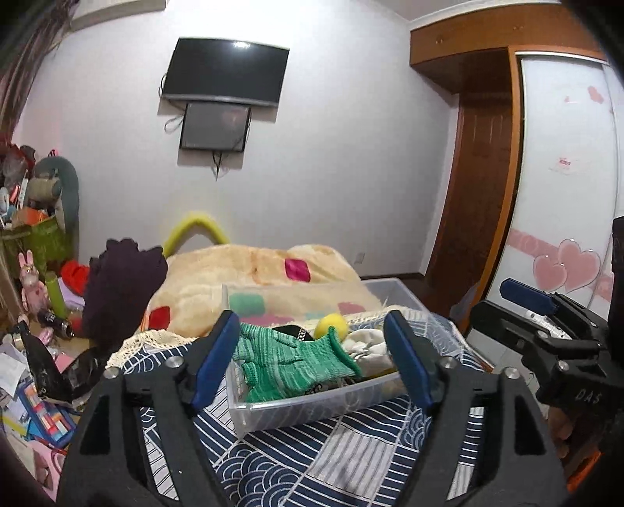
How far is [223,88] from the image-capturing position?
43.04 inches

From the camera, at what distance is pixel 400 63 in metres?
1.470

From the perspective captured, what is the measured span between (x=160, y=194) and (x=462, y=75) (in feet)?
8.241

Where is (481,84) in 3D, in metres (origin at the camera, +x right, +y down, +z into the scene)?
(1.488, -1.488, 1.317)

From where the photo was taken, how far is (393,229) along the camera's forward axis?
2.050 m

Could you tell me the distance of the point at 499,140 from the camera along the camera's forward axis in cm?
142.5

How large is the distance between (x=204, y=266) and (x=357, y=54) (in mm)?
1796

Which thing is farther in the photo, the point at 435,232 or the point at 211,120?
the point at 435,232

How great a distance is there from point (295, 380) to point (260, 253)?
659 mm

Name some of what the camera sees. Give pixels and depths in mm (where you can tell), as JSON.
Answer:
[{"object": "wardrobe", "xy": [565, 194]}, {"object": "green knit glove", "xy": [296, 362], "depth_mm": 188}, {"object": "blue patterned cloth", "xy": [312, 460]}, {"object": "yellow ball", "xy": [334, 321]}, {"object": "dark purple garment", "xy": [120, 288], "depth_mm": 515}, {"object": "clear plastic bin", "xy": [296, 411]}]

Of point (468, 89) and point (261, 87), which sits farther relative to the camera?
point (468, 89)

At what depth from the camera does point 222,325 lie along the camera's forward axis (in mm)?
99

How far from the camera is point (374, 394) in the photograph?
0.207m

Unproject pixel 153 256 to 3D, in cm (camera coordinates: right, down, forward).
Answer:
(-55.6, 1.6, 70.1)

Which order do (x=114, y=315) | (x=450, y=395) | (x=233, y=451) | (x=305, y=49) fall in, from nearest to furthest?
(x=450, y=395)
(x=233, y=451)
(x=114, y=315)
(x=305, y=49)

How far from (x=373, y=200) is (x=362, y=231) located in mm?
273

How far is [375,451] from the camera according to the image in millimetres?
179

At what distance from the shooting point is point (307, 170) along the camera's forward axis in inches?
61.62
